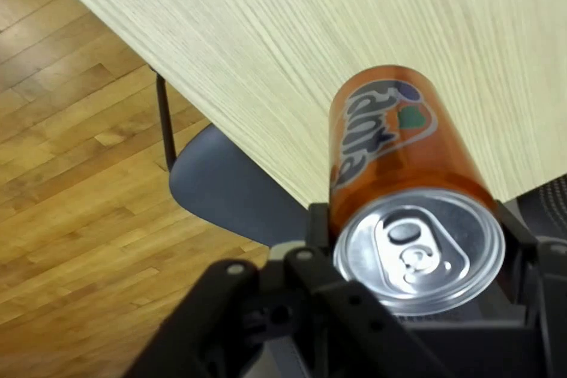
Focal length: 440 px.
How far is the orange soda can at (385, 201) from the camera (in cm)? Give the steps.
Physical size ≈ 5.3 cm
Edge pixels: (330, 230), (469, 157)
Size in pixels = √((469 - 330)² + (230 - 157)²) = 157 px
Depth = focal length · physical size / size in pixels = 440 · 5.3 / 157 = 14.9 cm
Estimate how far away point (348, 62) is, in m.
0.441
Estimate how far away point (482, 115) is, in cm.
53.8
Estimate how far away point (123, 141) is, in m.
1.344
